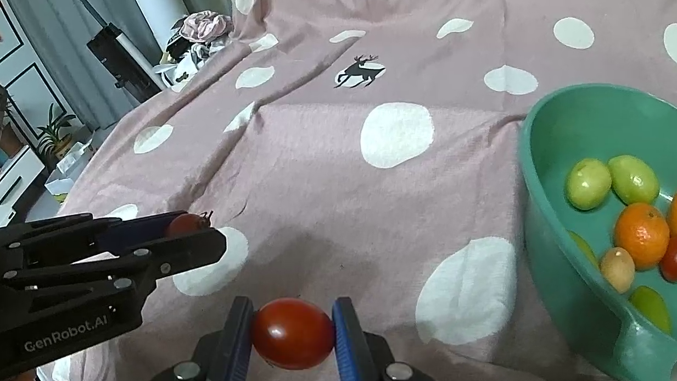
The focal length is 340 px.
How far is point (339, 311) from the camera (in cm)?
11.0
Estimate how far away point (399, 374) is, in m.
0.08
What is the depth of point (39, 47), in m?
1.59
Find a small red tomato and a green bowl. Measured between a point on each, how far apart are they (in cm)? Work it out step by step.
Small red tomato: at (292, 333), depth ~ 10.4 cm
Green bowl: at (560, 274), depth ~ 11.4 cm
Difference in the image plane ~ 11.9 cm
Depth difference = 11.4 - 10.4 = 1.0 cm
Distance = sqrt(difference in the image plane**2 + depth difference**2) = sqrt(11.9**2 + 1.0**2) = 11.9 cm
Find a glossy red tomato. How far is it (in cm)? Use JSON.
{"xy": [185, 224], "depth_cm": 17.3}
